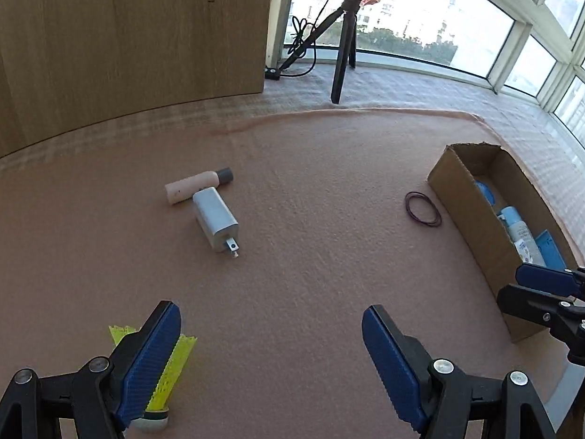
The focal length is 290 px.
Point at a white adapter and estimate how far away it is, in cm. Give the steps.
Pixel: (216, 219)
Edges: (201, 191), (236, 256)
Apparent size = √((236 − 201)² + (256 − 191)²) = 74 px
Actual size ≈ 6.5 cm
Depth = focal length × actual size / apparent size = 290 × 6.5 / 74 = 25.5 cm
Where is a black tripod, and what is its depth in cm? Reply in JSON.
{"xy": [347, 49], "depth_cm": 39.8}
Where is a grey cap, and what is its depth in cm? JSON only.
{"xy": [224, 174], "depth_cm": 29.3}
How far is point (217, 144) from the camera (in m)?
0.337
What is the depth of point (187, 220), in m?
0.272
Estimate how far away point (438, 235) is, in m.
0.303
